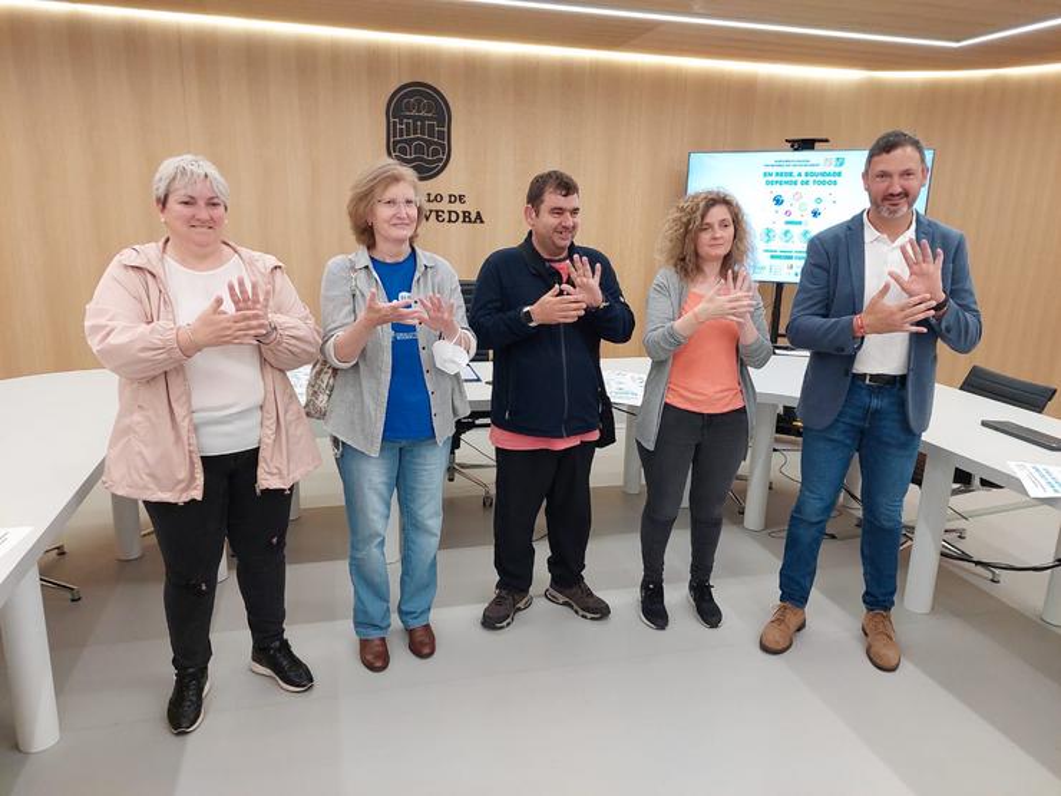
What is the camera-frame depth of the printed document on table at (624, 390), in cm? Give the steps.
Opposite edges: (604, 380), (645, 380)
Actual size across the line of sight ~ 19.4 cm
Size in pixels = 645 - 604 = 41 px
Focal length ~ 720 px
Distance from the camera = focal length * actual size / size in pixels = 720 * 19.4 / 41 = 340.7 cm
